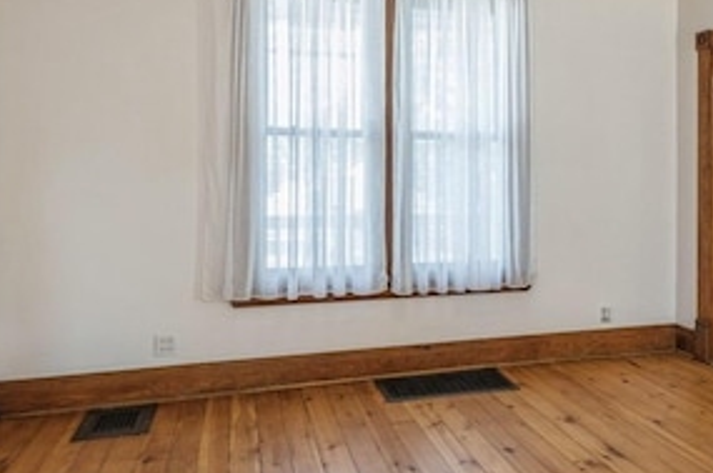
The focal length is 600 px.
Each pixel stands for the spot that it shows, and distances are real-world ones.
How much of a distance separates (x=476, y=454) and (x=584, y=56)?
109 inches

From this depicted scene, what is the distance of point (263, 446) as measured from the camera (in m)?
2.98

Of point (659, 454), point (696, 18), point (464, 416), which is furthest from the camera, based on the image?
point (696, 18)

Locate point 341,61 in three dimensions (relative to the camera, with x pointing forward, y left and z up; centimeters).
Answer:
(357, 7, 106)

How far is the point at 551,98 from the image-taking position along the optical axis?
3967 mm

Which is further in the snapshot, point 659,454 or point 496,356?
point 496,356

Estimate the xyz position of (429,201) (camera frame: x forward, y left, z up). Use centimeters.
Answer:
(377, -49, 23)

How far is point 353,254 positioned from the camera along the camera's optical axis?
3.69 metres

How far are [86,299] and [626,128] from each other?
3657 millimetres

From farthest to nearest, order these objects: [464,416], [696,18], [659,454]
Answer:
[696,18]
[464,416]
[659,454]

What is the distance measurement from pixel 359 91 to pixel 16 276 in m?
2.14

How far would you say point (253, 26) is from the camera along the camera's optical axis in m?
3.46

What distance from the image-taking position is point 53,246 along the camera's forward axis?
3498 mm

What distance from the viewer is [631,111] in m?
4.10

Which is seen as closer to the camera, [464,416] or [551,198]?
[464,416]

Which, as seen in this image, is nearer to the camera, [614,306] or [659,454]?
[659,454]

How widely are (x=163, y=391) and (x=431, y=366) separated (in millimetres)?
1605

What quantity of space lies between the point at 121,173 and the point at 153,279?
62 centimetres

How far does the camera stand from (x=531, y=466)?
104 inches

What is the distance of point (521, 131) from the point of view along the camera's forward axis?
12.5 feet

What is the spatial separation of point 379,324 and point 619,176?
79.5 inches

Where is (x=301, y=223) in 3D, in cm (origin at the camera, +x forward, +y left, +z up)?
(361, 30, 9)

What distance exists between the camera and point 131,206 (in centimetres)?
355
